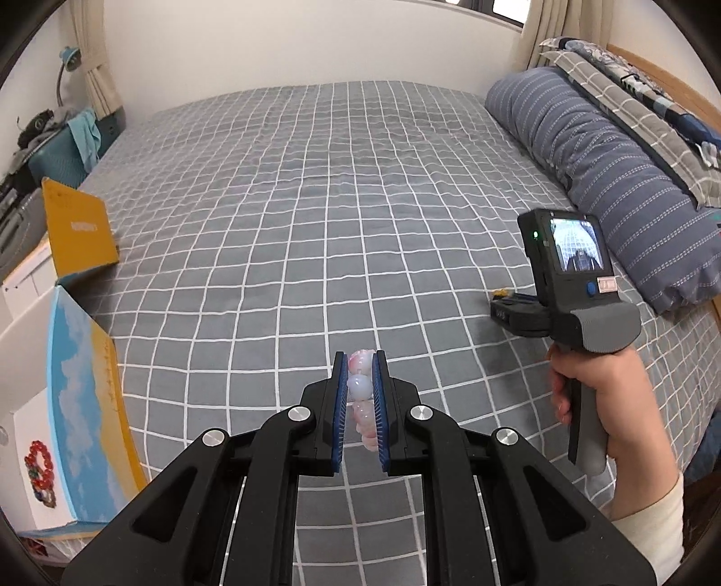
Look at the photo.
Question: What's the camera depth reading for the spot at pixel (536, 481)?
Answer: about 4.7 cm

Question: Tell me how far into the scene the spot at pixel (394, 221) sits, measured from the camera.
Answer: about 39.6 cm

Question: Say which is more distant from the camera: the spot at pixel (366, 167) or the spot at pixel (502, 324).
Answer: the spot at pixel (366, 167)

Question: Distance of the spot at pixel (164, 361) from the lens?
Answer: about 24.0 cm

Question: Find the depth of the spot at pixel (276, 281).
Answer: about 31.5 cm

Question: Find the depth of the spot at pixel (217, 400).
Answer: about 22.4 cm

